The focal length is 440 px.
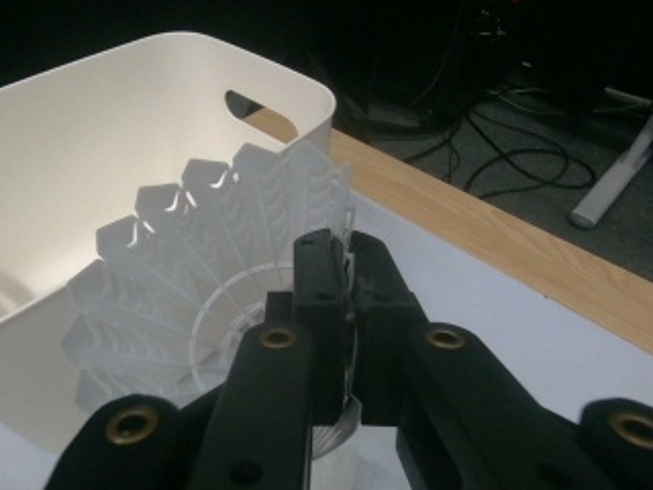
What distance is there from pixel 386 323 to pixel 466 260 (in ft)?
1.074

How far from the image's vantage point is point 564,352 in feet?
1.090

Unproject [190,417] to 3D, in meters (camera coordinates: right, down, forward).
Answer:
(-0.020, 0.025, 0.062)

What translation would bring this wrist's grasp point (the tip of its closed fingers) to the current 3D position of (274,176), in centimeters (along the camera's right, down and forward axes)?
(-1.9, -3.4, 5.2)

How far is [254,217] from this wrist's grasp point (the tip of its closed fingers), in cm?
6.4

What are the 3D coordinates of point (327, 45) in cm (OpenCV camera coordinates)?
(0.0, -65.2, 145.4)

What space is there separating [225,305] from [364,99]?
1.432 m

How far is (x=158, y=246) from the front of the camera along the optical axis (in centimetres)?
15.7

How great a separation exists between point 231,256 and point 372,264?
85 mm

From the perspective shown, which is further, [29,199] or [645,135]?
[645,135]

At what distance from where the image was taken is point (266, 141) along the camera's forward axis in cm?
36.1

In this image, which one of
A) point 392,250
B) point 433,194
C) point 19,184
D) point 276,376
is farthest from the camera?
point 433,194

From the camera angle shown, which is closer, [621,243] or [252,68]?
[252,68]

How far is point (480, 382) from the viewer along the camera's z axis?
64 mm

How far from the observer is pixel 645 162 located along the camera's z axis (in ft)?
5.146

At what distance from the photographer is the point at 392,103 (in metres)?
1.747

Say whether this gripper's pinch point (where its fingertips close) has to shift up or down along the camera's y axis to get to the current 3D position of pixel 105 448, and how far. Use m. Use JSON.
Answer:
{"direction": "down", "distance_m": 0.017}

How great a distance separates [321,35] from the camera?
1.436 metres

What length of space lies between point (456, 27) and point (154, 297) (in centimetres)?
140.1

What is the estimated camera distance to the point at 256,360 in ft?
0.219

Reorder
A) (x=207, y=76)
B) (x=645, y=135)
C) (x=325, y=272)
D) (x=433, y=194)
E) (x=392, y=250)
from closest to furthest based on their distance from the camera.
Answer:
(x=325, y=272)
(x=207, y=76)
(x=392, y=250)
(x=433, y=194)
(x=645, y=135)

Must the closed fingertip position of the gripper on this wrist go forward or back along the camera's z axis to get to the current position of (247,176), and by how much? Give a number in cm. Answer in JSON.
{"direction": "forward", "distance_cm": 5.1}

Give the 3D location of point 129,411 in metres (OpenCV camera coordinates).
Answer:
(-0.027, 0.023, 0.058)

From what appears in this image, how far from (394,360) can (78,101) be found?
12.96 inches

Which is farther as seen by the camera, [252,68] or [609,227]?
[609,227]

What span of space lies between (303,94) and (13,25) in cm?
92.7

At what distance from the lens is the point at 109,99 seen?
33.1cm
